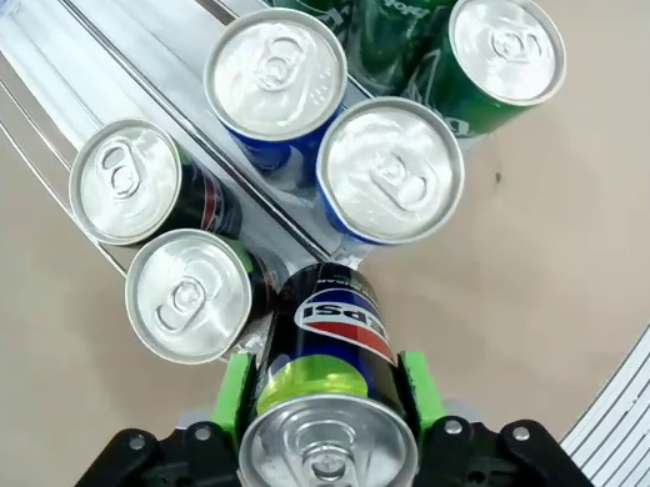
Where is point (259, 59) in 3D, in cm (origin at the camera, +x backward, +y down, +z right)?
(-15.3, -6.7, -2.4)

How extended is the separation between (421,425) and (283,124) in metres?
0.107

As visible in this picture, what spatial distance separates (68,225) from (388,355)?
0.261 metres

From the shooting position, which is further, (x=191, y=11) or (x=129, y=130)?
(x=191, y=11)

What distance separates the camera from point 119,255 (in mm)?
292

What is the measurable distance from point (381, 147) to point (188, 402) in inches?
9.16

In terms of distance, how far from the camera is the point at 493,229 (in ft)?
0.986

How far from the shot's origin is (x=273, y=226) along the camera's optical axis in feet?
0.956

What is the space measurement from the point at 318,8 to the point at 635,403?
0.561 m

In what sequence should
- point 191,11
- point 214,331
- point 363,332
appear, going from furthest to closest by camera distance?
1. point 191,11
2. point 214,331
3. point 363,332

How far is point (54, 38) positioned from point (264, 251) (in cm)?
24.1

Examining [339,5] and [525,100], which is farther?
[339,5]

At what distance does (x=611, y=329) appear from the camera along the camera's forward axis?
0.304 meters

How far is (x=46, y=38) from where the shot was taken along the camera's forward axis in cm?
28.3

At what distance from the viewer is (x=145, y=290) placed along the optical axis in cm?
16.2

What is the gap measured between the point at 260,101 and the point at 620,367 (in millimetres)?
516

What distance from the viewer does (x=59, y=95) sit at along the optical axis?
283 mm

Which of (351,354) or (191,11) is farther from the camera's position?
(191,11)

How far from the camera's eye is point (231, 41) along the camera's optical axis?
0.155 meters

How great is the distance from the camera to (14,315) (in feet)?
0.945

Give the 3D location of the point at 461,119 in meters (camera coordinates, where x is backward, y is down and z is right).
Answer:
(-0.188, -0.055, 0.061)

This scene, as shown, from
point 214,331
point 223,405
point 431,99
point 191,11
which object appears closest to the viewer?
point 223,405

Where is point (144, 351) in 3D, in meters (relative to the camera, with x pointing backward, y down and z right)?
(-0.292, 0.076, -0.127)
